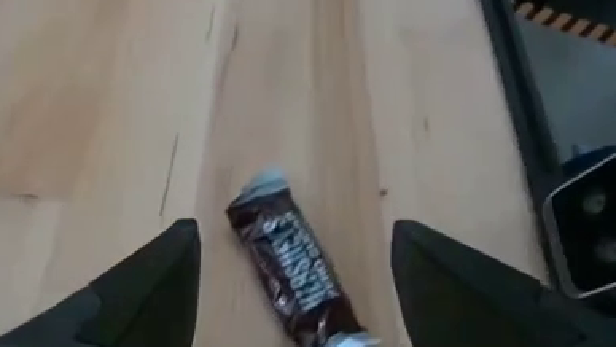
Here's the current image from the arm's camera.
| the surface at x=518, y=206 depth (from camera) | 0.228 m |
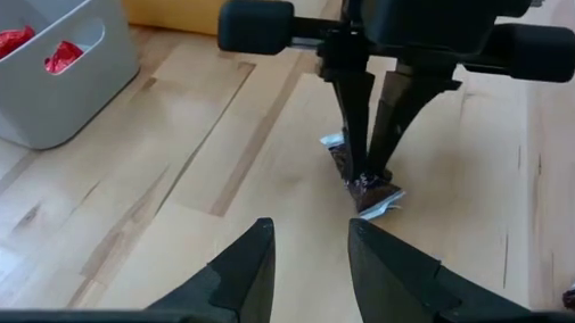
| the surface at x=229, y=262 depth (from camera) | 0.075 m |
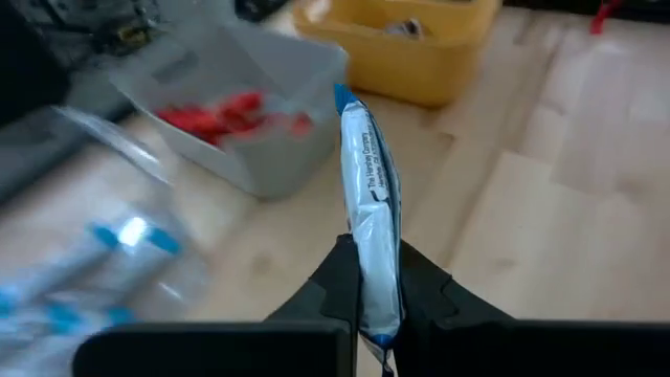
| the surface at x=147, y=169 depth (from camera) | 0.356 m |
